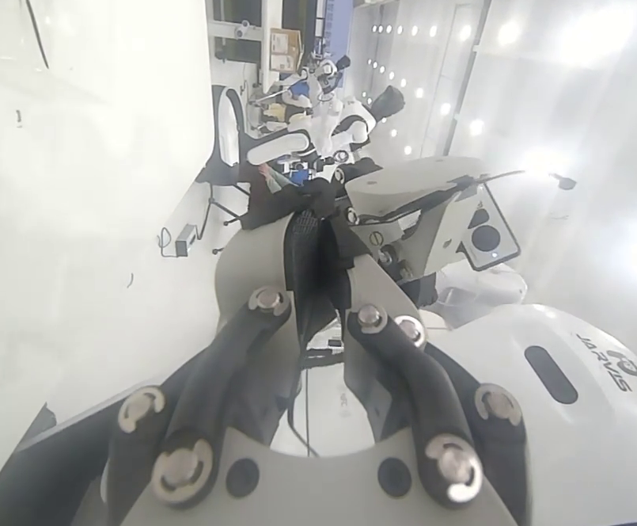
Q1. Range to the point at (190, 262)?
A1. 278.6 centimetres

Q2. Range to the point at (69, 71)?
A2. 28.5 centimetres

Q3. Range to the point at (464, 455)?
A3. 6.3 centimetres

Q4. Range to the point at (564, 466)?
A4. 33.1 centimetres

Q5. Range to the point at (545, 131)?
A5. 454.3 centimetres

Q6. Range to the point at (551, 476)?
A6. 33.1 centimetres

